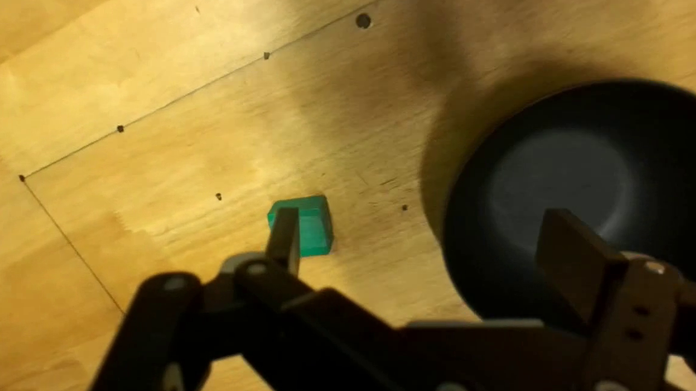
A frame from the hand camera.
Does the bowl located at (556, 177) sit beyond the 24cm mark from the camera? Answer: Yes
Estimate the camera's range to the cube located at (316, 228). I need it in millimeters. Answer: Close to 368mm.
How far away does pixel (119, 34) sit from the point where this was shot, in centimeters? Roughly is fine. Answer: Estimated at 36cm.
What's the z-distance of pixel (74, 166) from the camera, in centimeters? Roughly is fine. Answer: 40cm from the camera.
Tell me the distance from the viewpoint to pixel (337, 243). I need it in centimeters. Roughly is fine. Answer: Somewhere near 40cm.
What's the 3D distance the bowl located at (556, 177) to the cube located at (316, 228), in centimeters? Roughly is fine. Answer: 20cm
